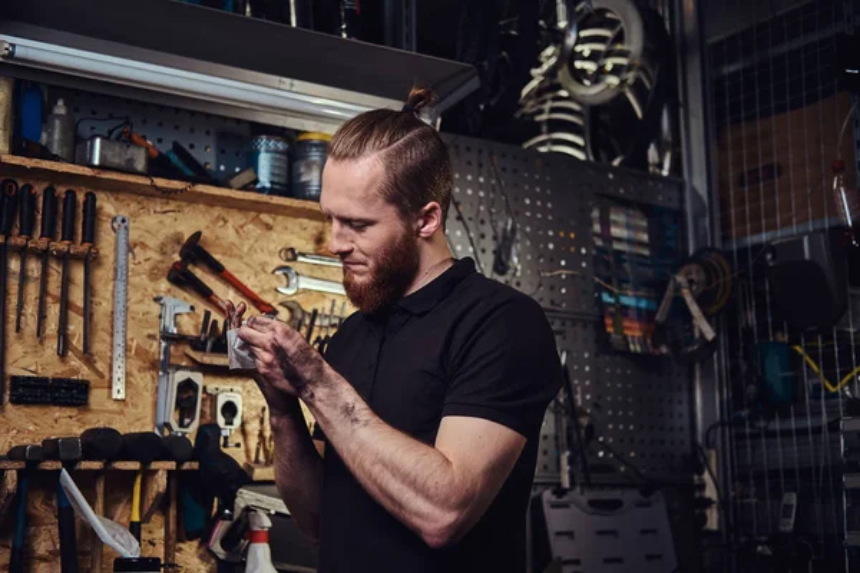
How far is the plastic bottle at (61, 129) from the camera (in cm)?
288.1
